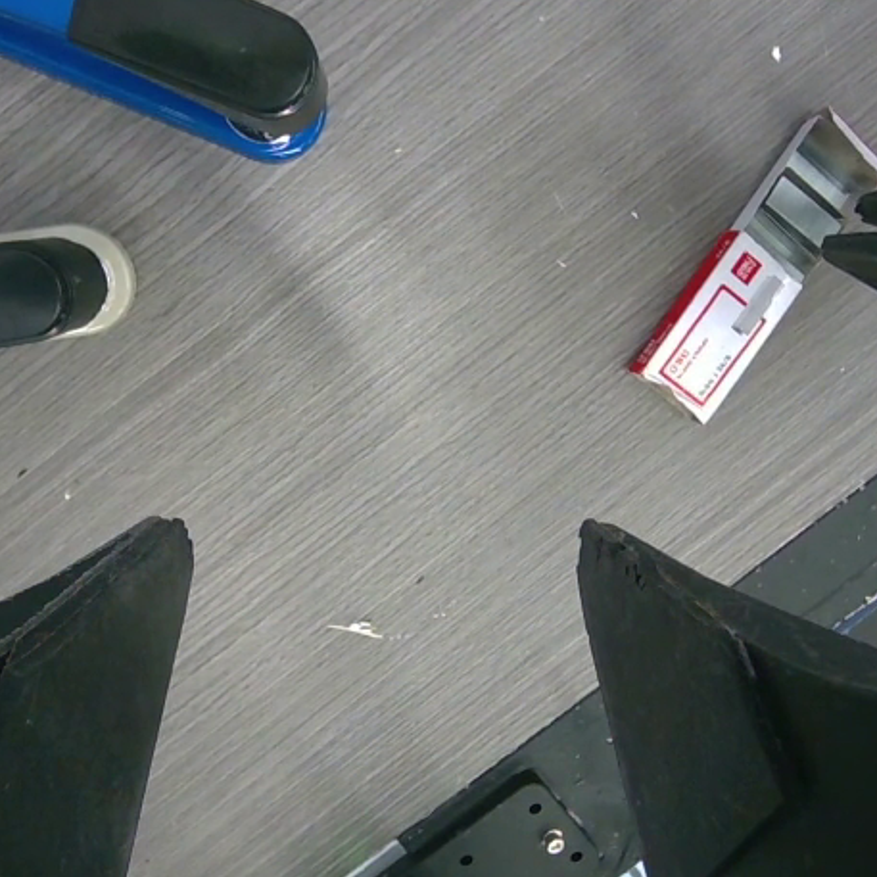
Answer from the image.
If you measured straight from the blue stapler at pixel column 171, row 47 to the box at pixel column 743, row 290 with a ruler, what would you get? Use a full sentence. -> distance from the blue stapler at pixel column 171, row 47 to the box at pixel column 743, row 290 is roughly 22.5 centimetres
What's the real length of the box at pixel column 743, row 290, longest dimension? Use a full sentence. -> The estimated length of the box at pixel column 743, row 290 is 12.9 centimetres.
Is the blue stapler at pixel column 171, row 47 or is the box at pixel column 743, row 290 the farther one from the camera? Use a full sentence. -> Depth comparison of the blue stapler at pixel column 171, row 47 and the box at pixel column 743, row 290: the farther is the box.
